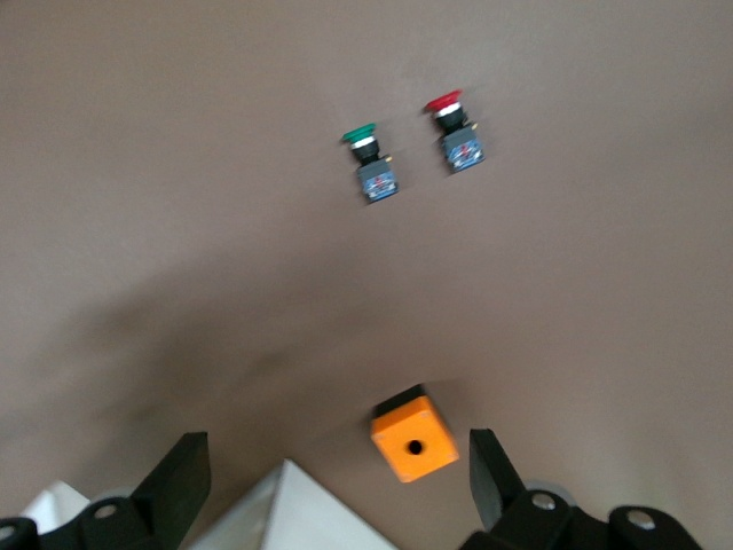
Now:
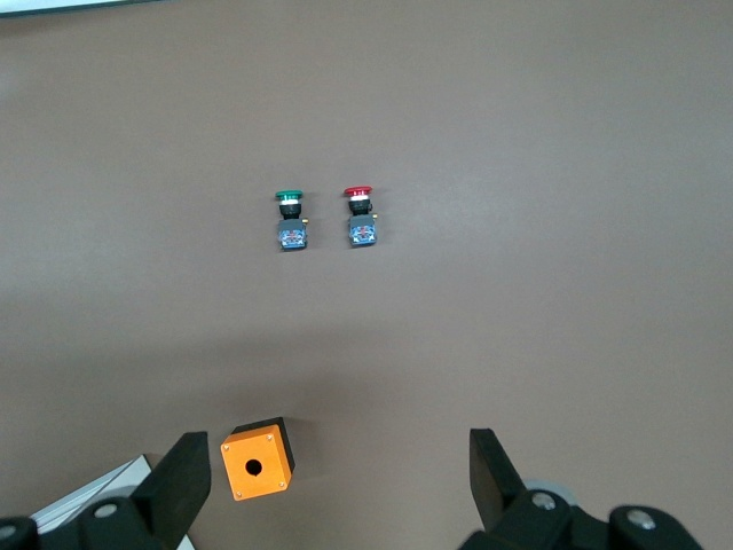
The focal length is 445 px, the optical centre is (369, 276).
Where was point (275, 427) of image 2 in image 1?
[422, 400]
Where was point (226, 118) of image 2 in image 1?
[249, 57]
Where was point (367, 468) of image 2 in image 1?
[526, 409]
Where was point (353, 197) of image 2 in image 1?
[441, 112]
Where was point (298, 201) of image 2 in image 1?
[373, 137]
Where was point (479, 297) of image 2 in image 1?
[621, 187]
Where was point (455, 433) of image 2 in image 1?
[619, 349]
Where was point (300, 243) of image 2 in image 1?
[392, 188]
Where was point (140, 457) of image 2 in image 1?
[286, 461]
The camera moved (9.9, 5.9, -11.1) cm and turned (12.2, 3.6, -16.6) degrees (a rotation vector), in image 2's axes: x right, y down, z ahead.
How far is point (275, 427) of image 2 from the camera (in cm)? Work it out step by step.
Match in image 1: (422, 400)
Lens distortion: small
With the camera's turn undone = (422, 400) rotated by (-12.2, -3.6, 16.6) degrees = (342, 516)
Disparity in y = 516 - 427 = 89 px
Pixels from centre = 516 - 276 = 240 px
Depth = (focal length · move down - pixels from centre · move ahead) / disparity = (445 · 5.9 - 240 · (-11.1)) / 89 = (2625.5 - (-2664)) / 89 = 5289.5 / 89 = 59.4 cm
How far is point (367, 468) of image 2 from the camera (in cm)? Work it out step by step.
Match in image 1: (526, 409)
Lens distortion: small
With the camera's turn undone = (526, 409) rotated by (-12.2, -3.6, 16.6) degrees = (448, 557)
Disparity in y = 557 - 468 = 89 px
Pixels from centre = 557 - 276 = 281 px
Depth = (focal length · move down - pixels from centre · move ahead) / disparity = (445 · 5.9 - 281 · (-11.1)) / 89 = (2625.5 - (-3119.1)) / 89 = 5744.6 / 89 = 64.5 cm
